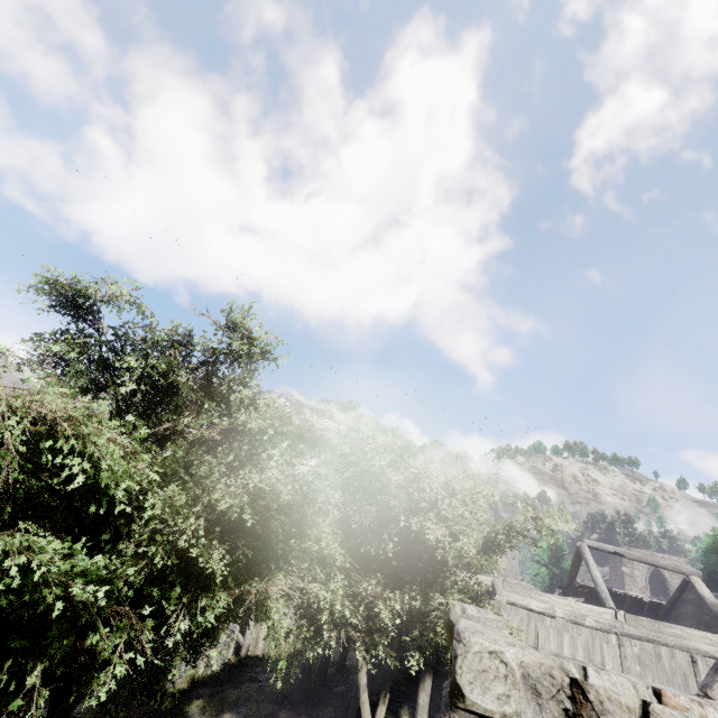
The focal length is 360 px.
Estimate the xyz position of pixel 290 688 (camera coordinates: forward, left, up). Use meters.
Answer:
(14.48, 2.78, -13.28)

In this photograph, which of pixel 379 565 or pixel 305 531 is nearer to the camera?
pixel 305 531

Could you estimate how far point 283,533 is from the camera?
19.7ft

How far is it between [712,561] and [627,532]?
2195 inches

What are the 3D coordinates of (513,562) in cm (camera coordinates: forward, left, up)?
(3091, -1328, -1753)

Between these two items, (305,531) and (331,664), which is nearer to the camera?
(305,531)

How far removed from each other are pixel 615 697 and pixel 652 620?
17.9m

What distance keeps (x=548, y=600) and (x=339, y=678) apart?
10842 millimetres

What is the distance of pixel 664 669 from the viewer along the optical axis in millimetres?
13648

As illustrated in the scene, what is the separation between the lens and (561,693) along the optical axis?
7.77 feet

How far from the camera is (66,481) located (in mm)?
4785

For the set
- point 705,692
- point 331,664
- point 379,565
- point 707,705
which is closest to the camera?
point 707,705

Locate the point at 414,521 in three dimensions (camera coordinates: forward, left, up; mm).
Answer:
(9867, -1526, -4456)

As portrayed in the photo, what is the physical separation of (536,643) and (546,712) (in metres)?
16.9

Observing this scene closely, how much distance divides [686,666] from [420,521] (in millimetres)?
13207

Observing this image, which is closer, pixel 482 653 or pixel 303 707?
pixel 482 653

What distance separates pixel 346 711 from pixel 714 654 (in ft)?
46.4

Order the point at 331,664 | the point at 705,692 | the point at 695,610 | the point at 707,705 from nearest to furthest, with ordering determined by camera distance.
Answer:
the point at 707,705 < the point at 705,692 < the point at 695,610 < the point at 331,664

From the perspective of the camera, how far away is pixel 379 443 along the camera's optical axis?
13.3 m

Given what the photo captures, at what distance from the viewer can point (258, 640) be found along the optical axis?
23.8 m

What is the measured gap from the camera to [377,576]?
1095 cm

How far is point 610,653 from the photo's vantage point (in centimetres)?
1423

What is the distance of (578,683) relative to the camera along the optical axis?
2.38 metres
